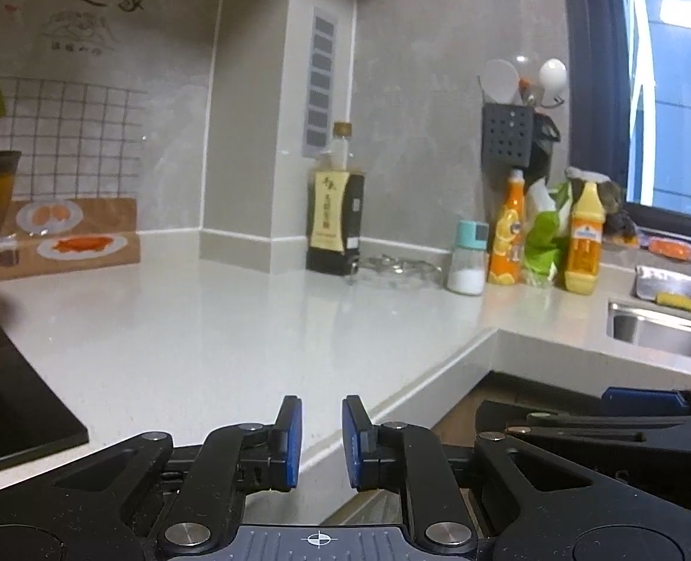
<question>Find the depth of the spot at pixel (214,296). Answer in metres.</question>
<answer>0.554 metres</answer>
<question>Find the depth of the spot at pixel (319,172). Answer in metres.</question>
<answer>0.752 metres</answer>
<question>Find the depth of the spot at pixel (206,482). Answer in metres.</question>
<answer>0.072 metres</answer>
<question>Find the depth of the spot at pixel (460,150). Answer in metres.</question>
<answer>0.741 metres</answer>
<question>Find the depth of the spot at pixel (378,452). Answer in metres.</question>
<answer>0.105 metres</answer>
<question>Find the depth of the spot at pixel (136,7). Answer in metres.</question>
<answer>0.609 metres</answer>
